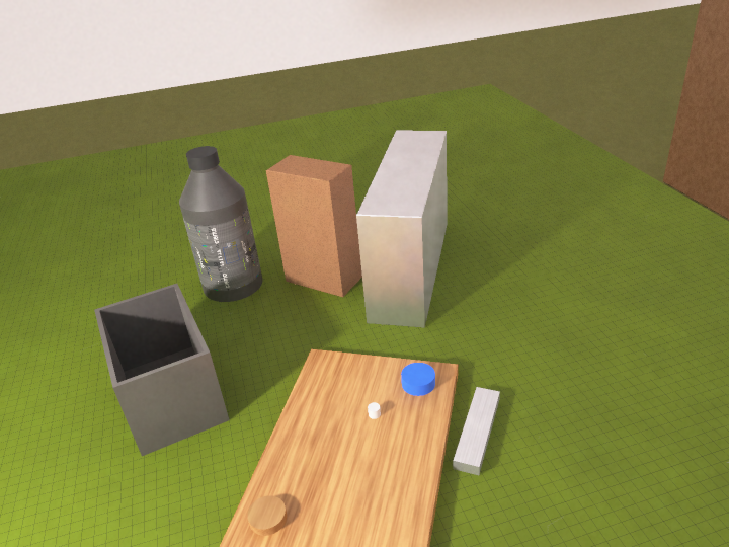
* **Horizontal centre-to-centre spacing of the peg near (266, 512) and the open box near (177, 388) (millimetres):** 174
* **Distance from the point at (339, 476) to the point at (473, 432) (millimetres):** 109
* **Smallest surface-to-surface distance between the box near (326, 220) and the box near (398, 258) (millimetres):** 22
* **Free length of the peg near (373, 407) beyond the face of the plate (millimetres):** 8
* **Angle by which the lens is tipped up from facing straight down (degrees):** 56
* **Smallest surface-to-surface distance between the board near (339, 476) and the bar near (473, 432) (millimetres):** 8
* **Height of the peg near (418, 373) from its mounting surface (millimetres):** 11
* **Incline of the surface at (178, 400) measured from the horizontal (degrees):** 90
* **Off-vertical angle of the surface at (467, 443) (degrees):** 90
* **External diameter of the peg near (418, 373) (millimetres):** 29
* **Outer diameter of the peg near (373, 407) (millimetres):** 10
